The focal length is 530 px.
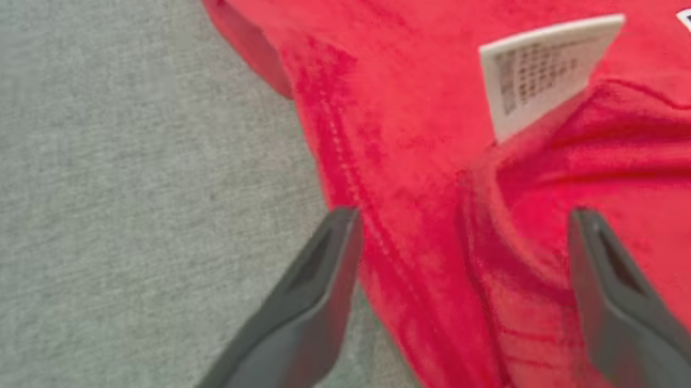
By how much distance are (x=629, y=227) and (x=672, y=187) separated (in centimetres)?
1.9

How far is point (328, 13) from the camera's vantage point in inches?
6.71

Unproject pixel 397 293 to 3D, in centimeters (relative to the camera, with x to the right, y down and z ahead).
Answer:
(1.3, 2.5, 12.8)

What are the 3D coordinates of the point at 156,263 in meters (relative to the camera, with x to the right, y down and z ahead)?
(-0.047, 0.018, 0.144)

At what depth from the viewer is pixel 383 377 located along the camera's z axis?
4.89 inches

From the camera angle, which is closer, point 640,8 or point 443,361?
point 443,361

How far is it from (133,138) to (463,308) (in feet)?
0.350

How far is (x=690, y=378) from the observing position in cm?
6.2

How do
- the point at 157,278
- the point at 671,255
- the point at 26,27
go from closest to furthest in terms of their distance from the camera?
the point at 671,255 → the point at 157,278 → the point at 26,27

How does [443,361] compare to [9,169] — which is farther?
[9,169]

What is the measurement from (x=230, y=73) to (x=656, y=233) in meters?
0.132

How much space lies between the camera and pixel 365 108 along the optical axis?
0.495 ft

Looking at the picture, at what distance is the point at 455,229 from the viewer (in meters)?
0.131

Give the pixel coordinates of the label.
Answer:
[544, 73]

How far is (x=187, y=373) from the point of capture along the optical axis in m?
0.131

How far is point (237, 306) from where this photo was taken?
13.6 centimetres

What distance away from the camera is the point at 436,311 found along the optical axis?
124 mm

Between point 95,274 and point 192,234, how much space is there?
0.99 inches
